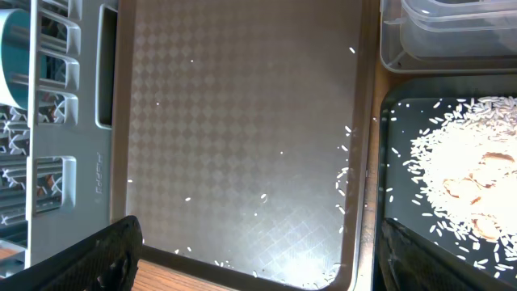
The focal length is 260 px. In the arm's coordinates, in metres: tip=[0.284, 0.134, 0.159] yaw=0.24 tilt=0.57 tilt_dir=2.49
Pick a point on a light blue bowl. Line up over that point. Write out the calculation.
Light blue bowl: at (13, 16)
Spot straight below the gripper: (321, 182)
Error right in the picture ≈ -0.310 m
Error up in the picture ≈ 0.169 m
Picture right, in the arm's axes = (cos(yaw), sin(yaw)) = (cos(0.24), sin(0.24)) = (0.971, 0.238)
Picture up, in the arm's axes = (-sin(yaw), cos(yaw)) = (-0.238, 0.971)
Move = error right × picture right + error up × picture up = -0.310 × (0.971, 0.238) + 0.169 × (-0.238, 0.971) = (-0.341, 0.090) m
New position = tip + move = (0.284, 0.134) + (-0.341, 0.090) = (-0.057, 0.224) m
Distance to move = √((-0.341)² + 0.090²) = 0.353 m
Lined up already (within 0.02 m)? 0.353 ≥ 0.02, so no
